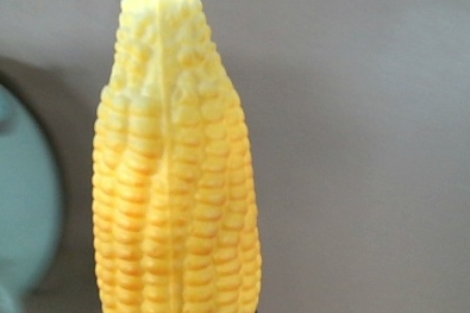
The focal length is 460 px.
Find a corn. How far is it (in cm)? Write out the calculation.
Pixel: (176, 244)
Edge pixels: (93, 199), (253, 189)
Span in the image = √((253 - 93)² + (199 - 189)²) = 160 px
True span ≈ 4.1 cm
Depth = focal length · true span / span in the image = 460 · 4.1 / 160 = 11.8 cm
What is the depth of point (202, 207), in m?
0.111
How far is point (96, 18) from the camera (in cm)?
38.5
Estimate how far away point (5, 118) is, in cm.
36.4
